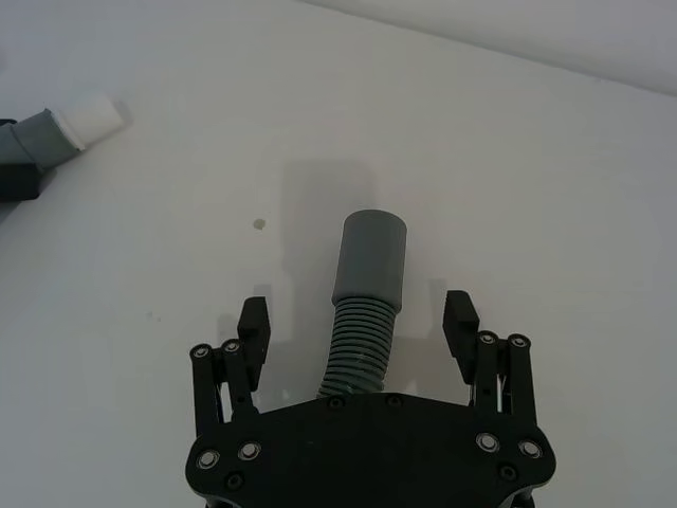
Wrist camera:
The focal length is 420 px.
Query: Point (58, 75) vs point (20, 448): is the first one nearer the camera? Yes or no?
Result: no
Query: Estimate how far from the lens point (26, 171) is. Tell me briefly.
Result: Around 200mm.
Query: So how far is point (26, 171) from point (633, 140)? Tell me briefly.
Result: roughly 304mm
